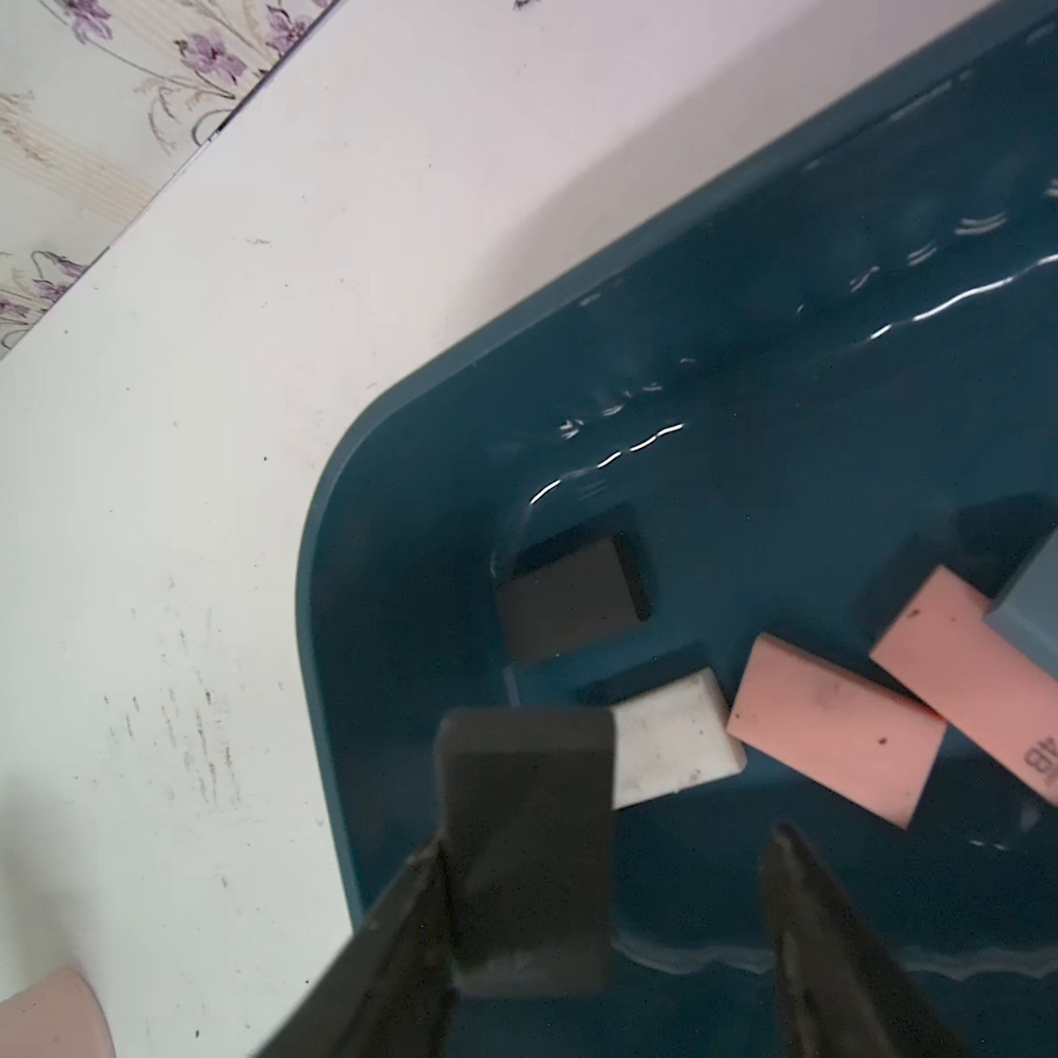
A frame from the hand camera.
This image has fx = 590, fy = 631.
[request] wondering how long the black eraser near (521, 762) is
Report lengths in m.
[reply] about 0.039m
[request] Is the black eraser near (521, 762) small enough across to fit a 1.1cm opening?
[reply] no
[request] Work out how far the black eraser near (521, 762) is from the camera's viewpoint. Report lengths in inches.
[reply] about 3.2in
